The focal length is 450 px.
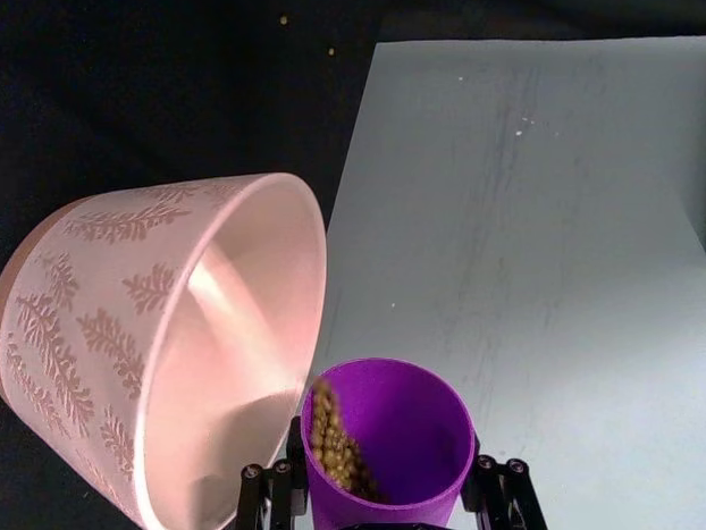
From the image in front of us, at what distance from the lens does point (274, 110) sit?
11.91 inches

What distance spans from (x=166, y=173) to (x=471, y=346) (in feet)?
1.904

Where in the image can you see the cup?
(417, 430)

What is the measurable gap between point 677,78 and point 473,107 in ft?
1.030

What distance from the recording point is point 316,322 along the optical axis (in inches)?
9.03

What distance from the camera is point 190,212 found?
4.88 inches

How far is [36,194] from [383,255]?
0.619m

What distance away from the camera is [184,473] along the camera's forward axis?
16.9 centimetres

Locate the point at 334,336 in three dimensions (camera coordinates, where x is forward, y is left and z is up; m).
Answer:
(0.741, 0.031, -0.119)

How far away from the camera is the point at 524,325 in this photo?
684 millimetres

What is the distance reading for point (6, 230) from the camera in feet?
0.467

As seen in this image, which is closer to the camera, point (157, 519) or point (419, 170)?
point (157, 519)

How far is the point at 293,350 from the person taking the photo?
0.748 feet

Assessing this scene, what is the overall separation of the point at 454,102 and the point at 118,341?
0.766 m

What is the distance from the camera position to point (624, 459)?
0.626 metres

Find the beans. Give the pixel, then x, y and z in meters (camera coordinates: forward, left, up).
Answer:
(336, 445), at (0.159, 0.006, -0.065)

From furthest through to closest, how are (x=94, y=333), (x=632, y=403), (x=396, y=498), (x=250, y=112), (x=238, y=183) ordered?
(x=632, y=403) → (x=250, y=112) → (x=396, y=498) → (x=238, y=183) → (x=94, y=333)

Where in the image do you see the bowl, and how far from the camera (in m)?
(122, 324), 0.110 m

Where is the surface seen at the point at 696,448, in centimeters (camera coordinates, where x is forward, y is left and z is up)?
(61.3, -47.2, -25.3)

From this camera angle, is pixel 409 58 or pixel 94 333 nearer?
pixel 94 333
